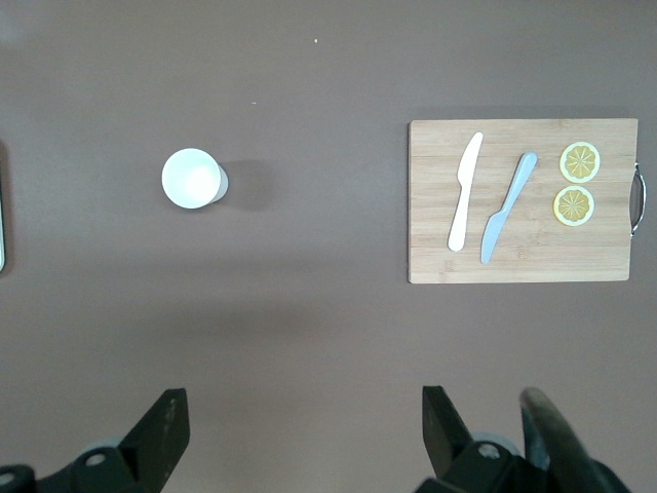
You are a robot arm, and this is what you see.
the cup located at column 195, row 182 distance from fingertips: 0.425 m
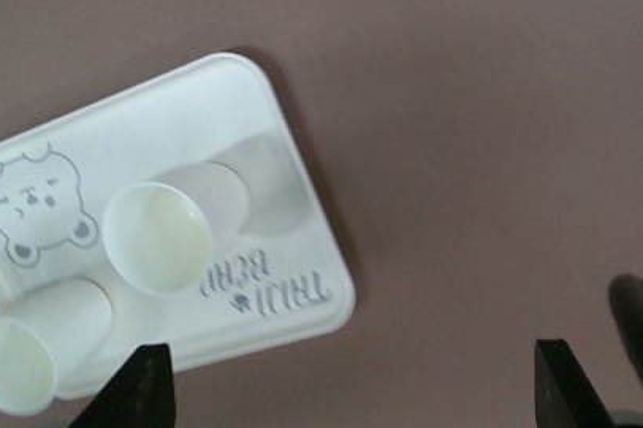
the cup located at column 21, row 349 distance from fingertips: 0.372 m
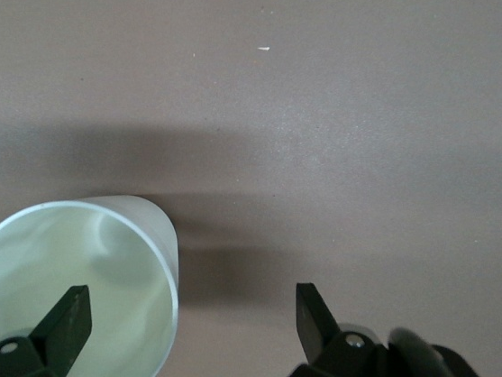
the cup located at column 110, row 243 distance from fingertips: 0.063 m
